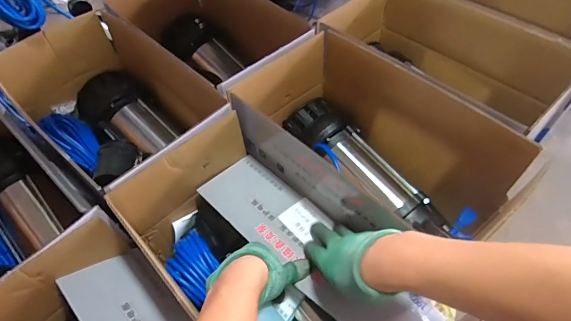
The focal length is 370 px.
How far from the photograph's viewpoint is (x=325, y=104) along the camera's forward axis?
750 millimetres

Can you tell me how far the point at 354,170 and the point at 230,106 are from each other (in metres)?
0.27

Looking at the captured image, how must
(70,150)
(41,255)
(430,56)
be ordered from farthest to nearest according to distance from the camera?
1. (430,56)
2. (70,150)
3. (41,255)

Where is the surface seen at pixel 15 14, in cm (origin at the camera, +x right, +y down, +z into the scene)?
(-46.6, -25.2, 63.5)

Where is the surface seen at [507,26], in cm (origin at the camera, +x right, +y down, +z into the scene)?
(39.9, -24.1, 66.0)

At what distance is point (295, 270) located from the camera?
49.1 centimetres

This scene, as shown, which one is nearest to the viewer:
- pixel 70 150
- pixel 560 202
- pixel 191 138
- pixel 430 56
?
pixel 191 138

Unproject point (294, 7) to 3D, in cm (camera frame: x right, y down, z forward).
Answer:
(2.7, -47.4, 113.9)

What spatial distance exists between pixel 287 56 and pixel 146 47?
0.27 metres

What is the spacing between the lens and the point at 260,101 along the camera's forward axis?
65.0cm

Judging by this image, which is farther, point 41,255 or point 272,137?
point 272,137

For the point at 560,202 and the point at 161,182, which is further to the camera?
the point at 560,202

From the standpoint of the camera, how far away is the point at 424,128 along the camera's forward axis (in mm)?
649

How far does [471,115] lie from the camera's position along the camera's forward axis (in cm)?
54.5

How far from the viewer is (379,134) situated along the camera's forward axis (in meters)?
0.74

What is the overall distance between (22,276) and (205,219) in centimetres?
26.6

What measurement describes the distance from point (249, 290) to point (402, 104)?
435 mm

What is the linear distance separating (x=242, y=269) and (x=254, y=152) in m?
0.28

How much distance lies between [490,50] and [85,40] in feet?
2.66

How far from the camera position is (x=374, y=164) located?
0.67 meters

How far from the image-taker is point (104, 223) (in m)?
0.48

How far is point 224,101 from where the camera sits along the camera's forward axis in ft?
1.92
